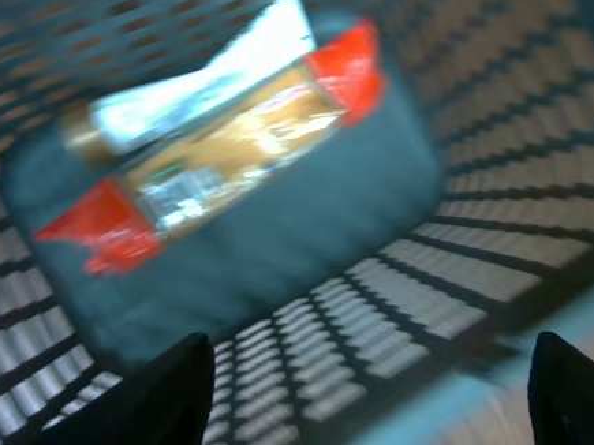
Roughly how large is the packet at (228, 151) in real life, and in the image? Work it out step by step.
Real span ≈ 27.5 cm
Opposite edges: (86, 245), (375, 55)
Apparent span = √((375 − 86)² + (245 − 55)²) = 346 px
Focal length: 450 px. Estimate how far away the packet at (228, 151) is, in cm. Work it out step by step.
Distance = focal length × real span ÷ apparent span = 450 × 27.5 ÷ 346 = 35.8 cm
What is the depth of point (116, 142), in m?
0.345
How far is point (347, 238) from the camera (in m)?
0.428
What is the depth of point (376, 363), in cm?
24.3
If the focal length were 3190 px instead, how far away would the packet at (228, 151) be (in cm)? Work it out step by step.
Distance = focal length × real span ÷ apparent span = 3190 × 27.5 ÷ 346 = 253.5 cm
